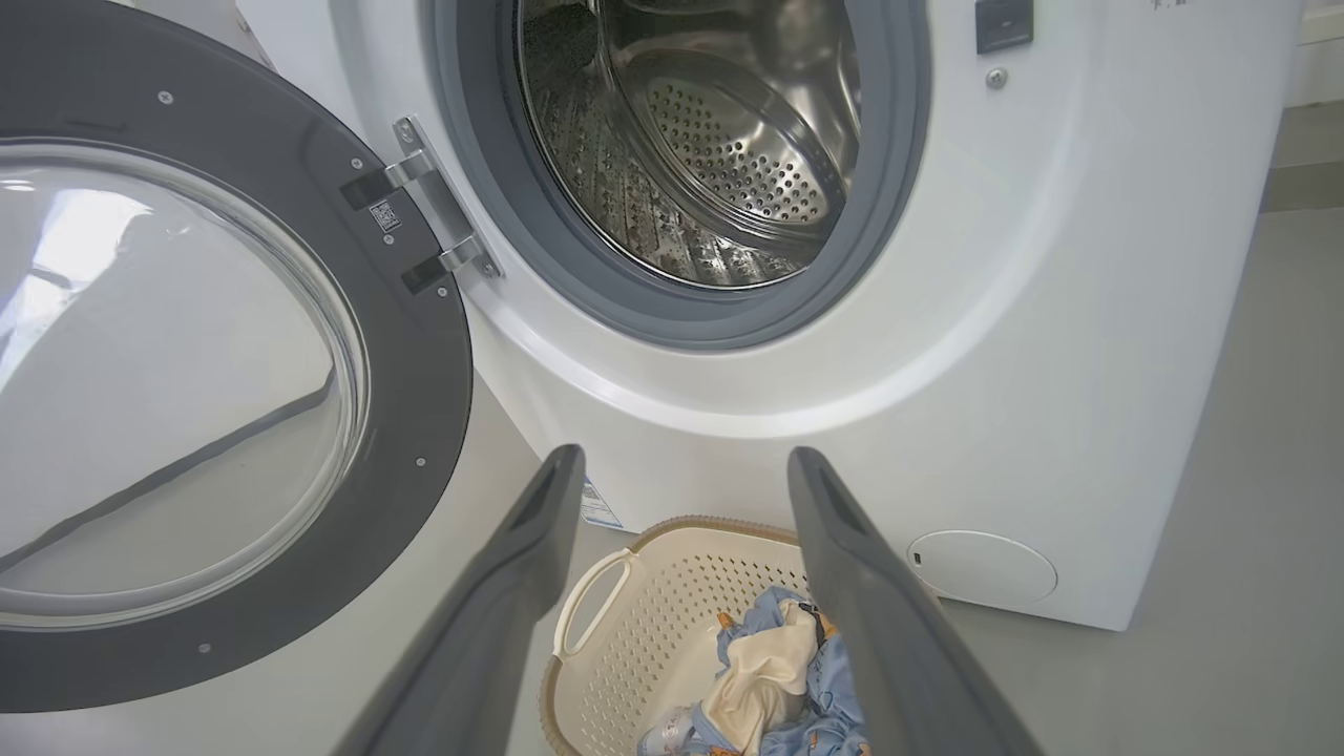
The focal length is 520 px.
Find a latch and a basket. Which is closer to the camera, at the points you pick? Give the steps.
Latch: pixel (417, 169), depth: about 38.4 cm
Basket: pixel (701, 563), depth: about 50.3 cm
Comparison: 38.4 < 50.3
Closer: latch
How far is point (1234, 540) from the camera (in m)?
0.414
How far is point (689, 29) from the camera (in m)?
0.529
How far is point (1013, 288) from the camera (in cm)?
25.5
